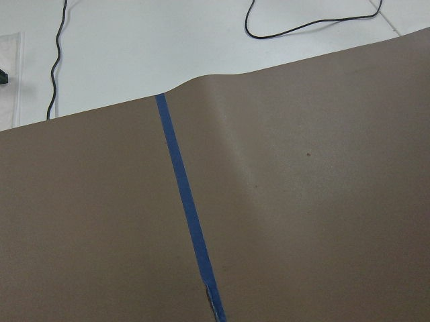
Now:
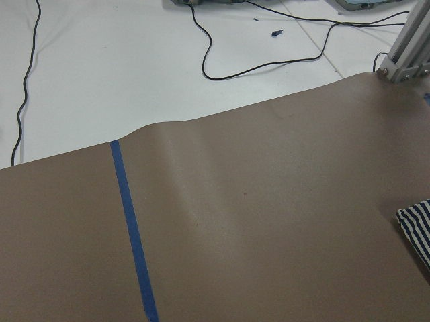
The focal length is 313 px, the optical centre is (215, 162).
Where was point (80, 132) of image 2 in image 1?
[117, 91]
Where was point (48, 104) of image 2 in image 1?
[82, 61]
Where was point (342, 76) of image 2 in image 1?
[402, 35]
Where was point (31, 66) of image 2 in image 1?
[64, 22]
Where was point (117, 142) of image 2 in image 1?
[163, 96]
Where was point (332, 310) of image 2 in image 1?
[414, 285]
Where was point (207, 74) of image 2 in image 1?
[250, 32]
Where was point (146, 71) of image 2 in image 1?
[184, 28]
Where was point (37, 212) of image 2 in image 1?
[80, 167]
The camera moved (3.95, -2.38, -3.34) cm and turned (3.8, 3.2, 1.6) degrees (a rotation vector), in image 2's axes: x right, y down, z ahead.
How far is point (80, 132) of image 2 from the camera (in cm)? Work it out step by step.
Same point in image 1: (117, 91)
Lens distortion: small
Without the rotation = (117, 91) rotated by (-3.8, -3.2, -1.6) degrees = (97, 114)
Disparity in y = 114 - 132 = -18 px
Pixels from centre = 114 - 162 = -48 px
Depth = (focal length * move down - pixels from centre * move ahead) / disparity = (313 * (-2.38) - (-48) * (-3.34)) / (-18) = (-744.94 - 160.32) / (-18) = -905.26 / (-18) = 50.3 cm
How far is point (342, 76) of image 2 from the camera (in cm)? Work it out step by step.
Same point in image 1: (402, 35)
Lens distortion: small
Without the rotation = (402, 35) rotated by (-3.8, -3.2, -1.6) degrees = (372, 57)
Disparity in x = 372 - 342 = 30 px
Pixels from centre = 372 - 215 = 157 px
Depth = (focal length * move right - pixels from centre * move ahead) / disparity = (313 * 3.95 - 157 * (-3.34)) / 30 = (1236.35 - (-524.38)) / 30 = 1760.73 / 30 = 58.7 cm
